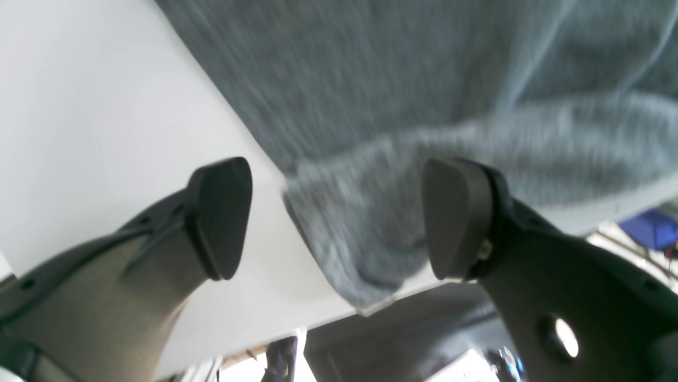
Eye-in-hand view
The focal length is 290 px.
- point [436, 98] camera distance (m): 0.174
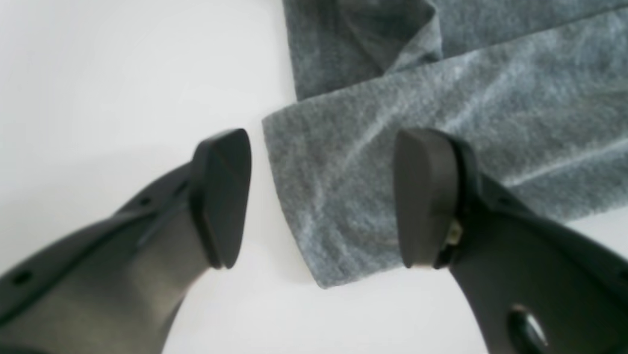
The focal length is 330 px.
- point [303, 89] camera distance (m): 0.137
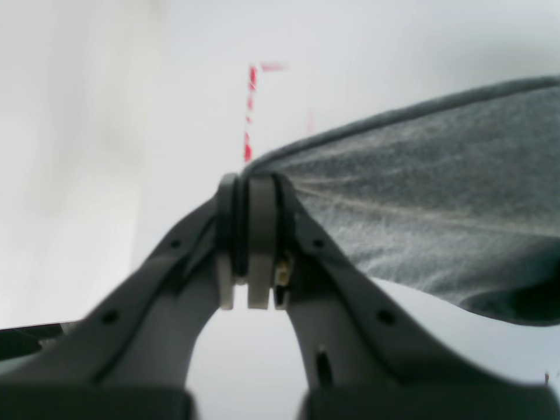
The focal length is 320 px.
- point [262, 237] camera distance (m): 0.091
